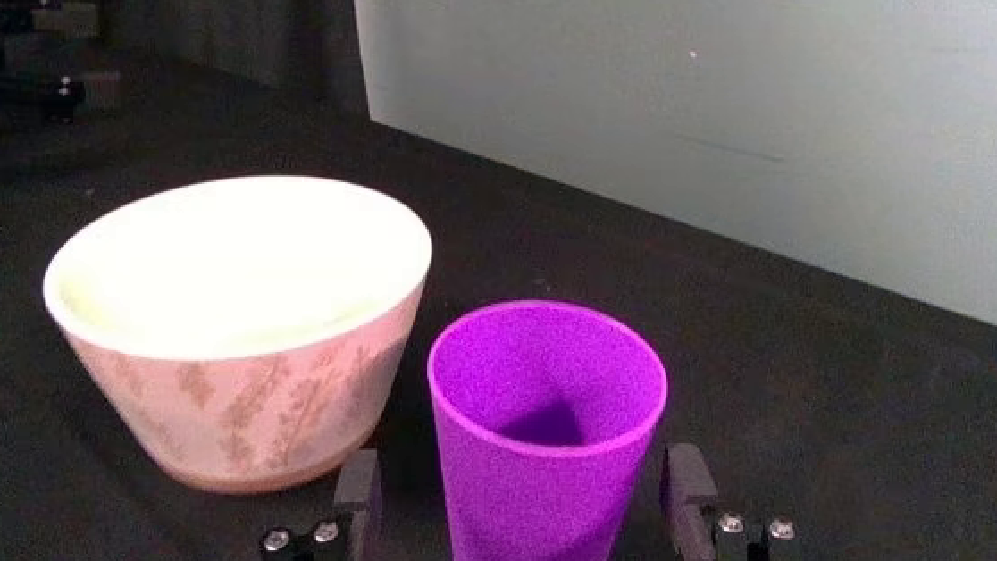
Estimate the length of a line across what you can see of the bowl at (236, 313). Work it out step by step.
Physical size ≈ 12.7 cm
Edges: (117, 409), (411, 213)
Size in the image = √((411 − 117)² + (409 − 213)²) = 353 px
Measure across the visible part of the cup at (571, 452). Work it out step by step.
Physical size ≈ 5.5 cm
Edges: (442, 471), (650, 442)
Size in the image = √((650 − 442)² + (471 − 442)²) = 210 px
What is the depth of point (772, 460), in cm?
27.7
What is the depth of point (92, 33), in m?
0.429
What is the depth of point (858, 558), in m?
0.239
